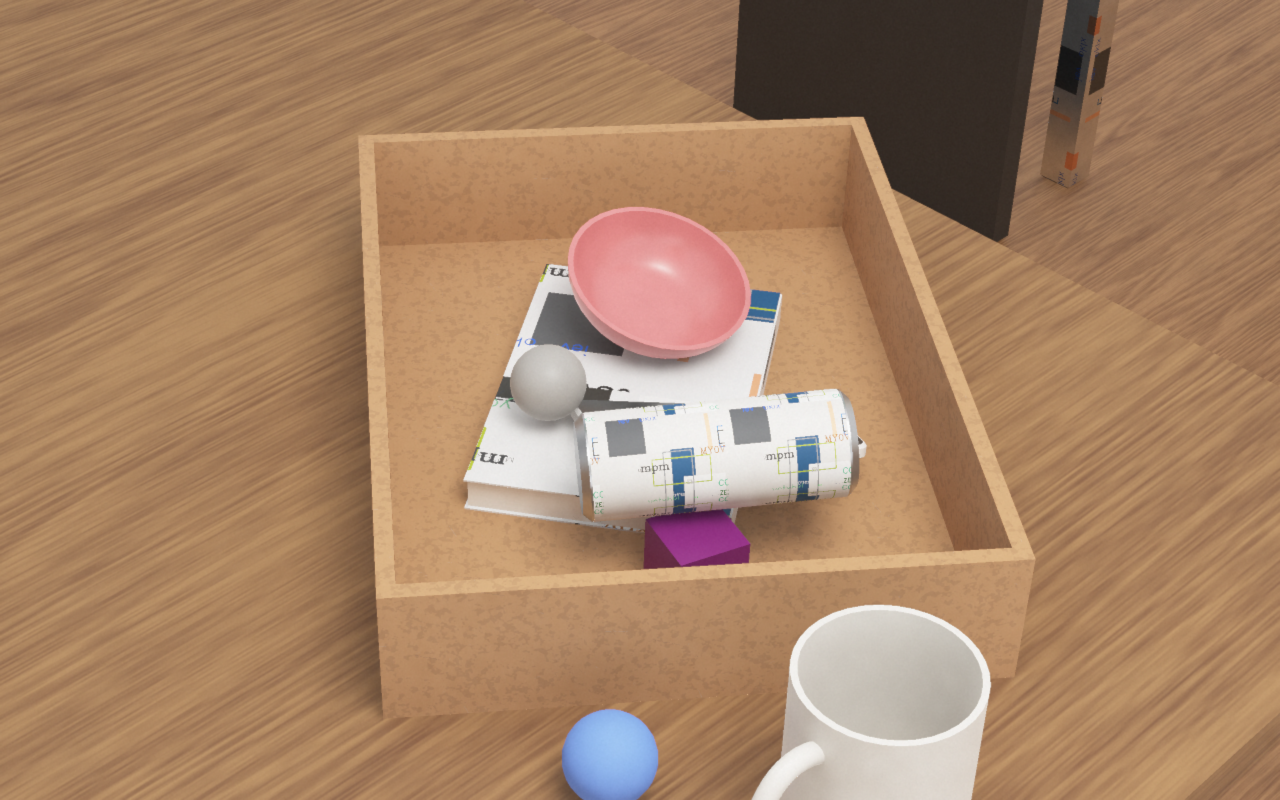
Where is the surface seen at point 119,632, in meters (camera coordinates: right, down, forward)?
(-0.250, 0.112, 1.080)

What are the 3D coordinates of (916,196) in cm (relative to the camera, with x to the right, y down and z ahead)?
(32.5, -23.9, 263.6)

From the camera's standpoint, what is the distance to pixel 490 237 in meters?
1.351

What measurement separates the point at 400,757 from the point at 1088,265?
5.548 ft

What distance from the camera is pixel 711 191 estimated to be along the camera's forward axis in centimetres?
135.0

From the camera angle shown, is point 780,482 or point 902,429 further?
point 902,429

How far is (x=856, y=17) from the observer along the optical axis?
8.475ft

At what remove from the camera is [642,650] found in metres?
1.032

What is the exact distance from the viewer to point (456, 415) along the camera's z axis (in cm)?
121.7

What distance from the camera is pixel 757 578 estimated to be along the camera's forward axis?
1.013m

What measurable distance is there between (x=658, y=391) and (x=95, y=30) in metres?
0.579

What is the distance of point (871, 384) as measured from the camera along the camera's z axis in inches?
49.19

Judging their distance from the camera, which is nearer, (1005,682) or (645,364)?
(1005,682)

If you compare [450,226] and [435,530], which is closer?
[435,530]

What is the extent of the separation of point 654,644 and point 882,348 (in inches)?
12.32

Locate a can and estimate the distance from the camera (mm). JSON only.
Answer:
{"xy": [716, 454], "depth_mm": 1066}

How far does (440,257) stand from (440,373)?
11.6 cm

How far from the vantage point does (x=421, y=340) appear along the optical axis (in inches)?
50.03

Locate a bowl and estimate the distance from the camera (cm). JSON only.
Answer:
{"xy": [657, 282], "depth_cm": 126.4}
